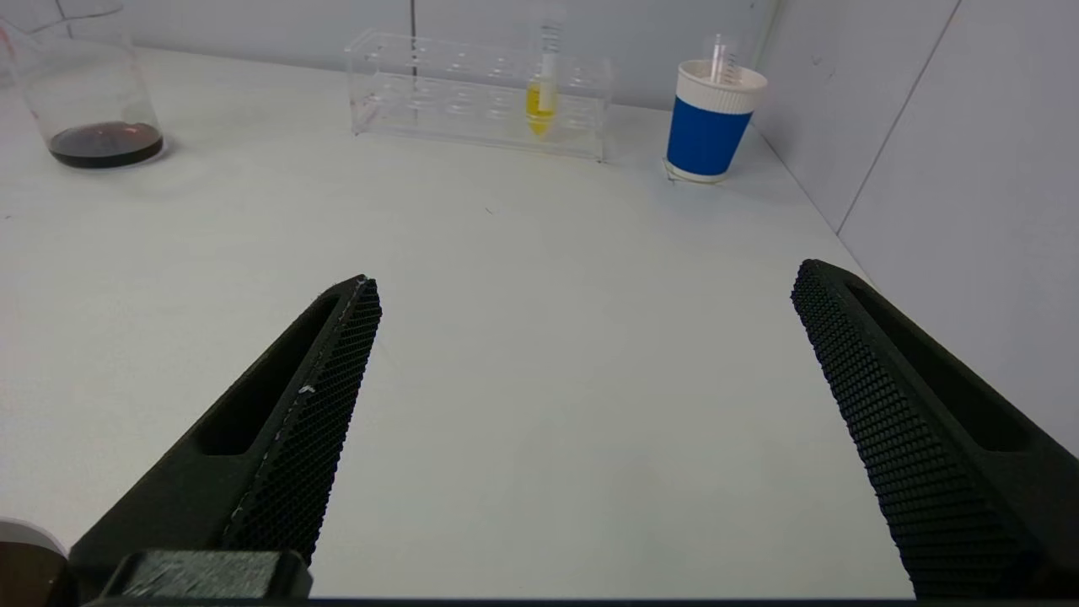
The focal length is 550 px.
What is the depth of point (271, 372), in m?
0.09
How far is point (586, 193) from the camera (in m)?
0.47
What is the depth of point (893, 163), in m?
0.40
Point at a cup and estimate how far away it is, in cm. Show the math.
Location: (713, 104)
Opposite edges: (706, 182), (721, 81)
Size in pixels = √((721 − 706)² + (182 − 81)²) = 102 px
Actual size ≈ 9.1 cm
Depth = focal length × actual size ÷ size in pixels = 550 × 9.1 ÷ 102 = 49.1 cm
